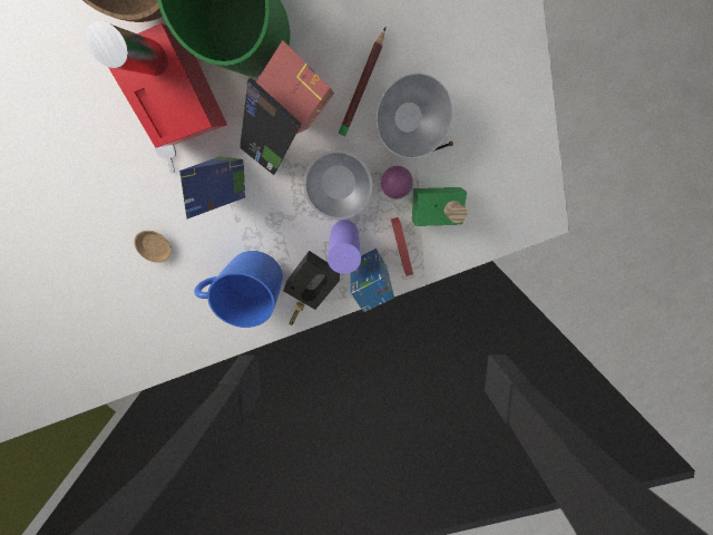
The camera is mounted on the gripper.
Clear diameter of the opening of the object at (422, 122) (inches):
3.4in
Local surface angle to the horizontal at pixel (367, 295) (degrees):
0°
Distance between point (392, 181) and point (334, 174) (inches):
3.3in
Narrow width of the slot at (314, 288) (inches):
0.8in
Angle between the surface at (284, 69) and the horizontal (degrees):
0°
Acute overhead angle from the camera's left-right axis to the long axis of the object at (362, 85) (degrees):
65°
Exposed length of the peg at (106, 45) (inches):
2.6in
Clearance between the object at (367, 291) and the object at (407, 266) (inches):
1.0in
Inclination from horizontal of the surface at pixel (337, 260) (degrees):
0°
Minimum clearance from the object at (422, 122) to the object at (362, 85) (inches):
1.2in
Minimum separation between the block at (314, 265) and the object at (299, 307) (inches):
0.8in
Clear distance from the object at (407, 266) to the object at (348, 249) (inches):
2.0in
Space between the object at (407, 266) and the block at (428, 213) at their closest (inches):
0.7in
